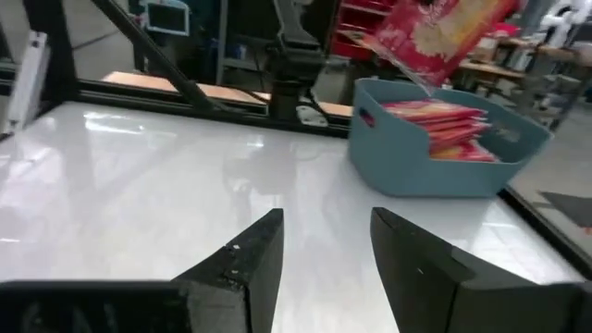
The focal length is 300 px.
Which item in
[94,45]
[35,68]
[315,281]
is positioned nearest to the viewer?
[315,281]

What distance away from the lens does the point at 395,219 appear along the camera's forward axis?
0.09m

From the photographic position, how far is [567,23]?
255.4 centimetres

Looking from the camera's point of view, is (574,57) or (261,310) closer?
(261,310)

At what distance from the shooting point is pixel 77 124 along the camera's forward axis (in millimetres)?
429

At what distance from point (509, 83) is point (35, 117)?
4.26 metres

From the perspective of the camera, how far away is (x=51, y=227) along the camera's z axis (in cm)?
27.6

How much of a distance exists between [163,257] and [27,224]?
13.0 centimetres

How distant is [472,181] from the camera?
16.92 inches

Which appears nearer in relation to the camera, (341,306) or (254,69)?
(341,306)

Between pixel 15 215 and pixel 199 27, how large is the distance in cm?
251.3

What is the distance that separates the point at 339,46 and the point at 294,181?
3.42 meters

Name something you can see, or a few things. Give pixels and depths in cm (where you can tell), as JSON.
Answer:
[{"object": "filled basket", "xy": [435, 139]}, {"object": "held bag", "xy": [444, 33], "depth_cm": 33.1}]

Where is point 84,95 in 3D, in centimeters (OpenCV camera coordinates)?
(-34.8, -11.8, 48.4)

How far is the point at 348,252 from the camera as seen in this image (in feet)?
1.05

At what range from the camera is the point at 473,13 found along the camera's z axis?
0.32 m

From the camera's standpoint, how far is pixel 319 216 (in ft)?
1.19

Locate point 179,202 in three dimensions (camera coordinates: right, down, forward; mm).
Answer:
(-133, 38, 337)
